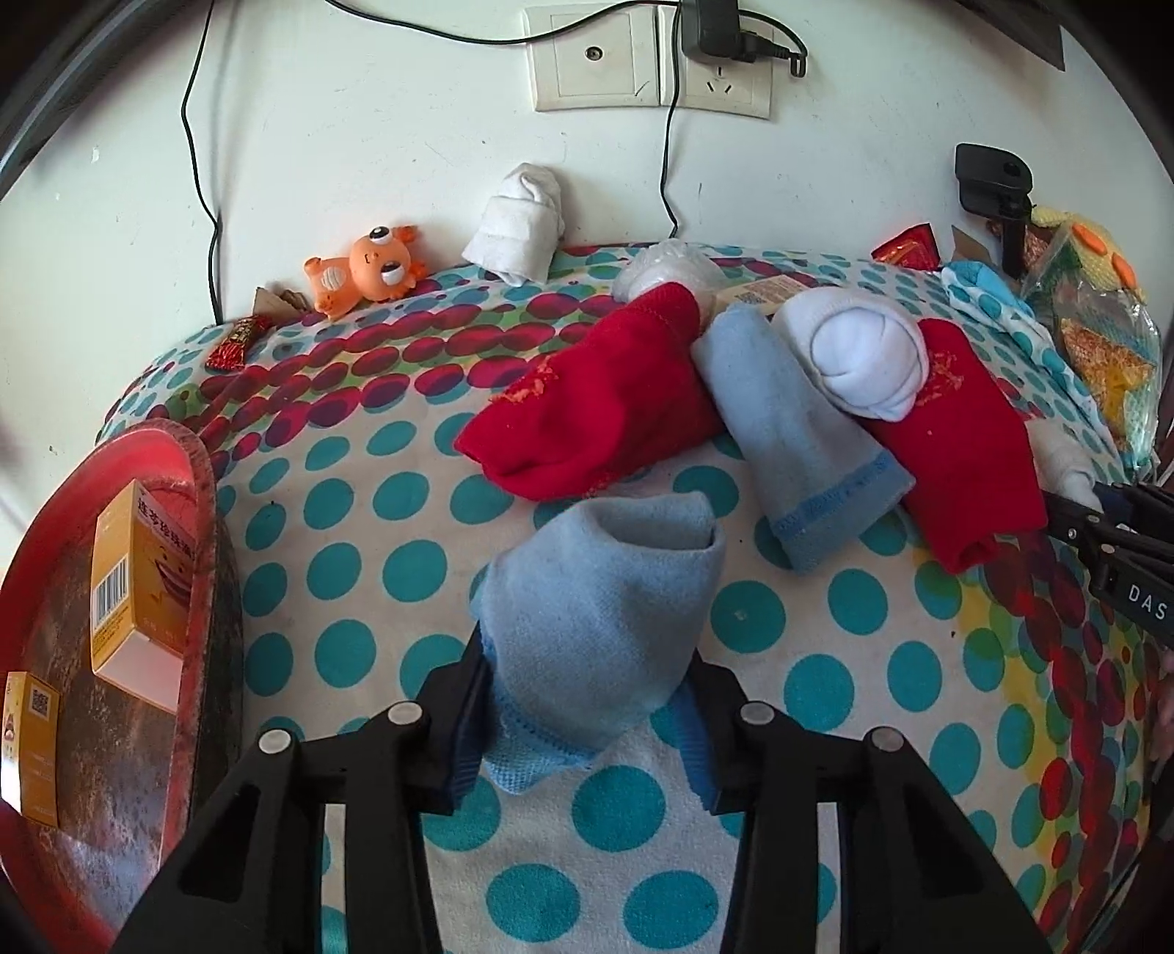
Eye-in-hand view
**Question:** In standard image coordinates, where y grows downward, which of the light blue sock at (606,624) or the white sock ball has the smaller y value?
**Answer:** the white sock ball

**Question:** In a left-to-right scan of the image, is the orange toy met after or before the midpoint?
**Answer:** before

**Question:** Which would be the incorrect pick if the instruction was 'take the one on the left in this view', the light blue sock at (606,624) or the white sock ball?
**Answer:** the white sock ball

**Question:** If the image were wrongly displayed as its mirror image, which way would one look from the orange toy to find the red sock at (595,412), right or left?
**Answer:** left

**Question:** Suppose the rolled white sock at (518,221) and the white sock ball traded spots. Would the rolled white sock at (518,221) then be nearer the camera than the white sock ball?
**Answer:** yes

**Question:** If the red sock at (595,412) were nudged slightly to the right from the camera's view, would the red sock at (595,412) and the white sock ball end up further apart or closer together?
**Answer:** closer together

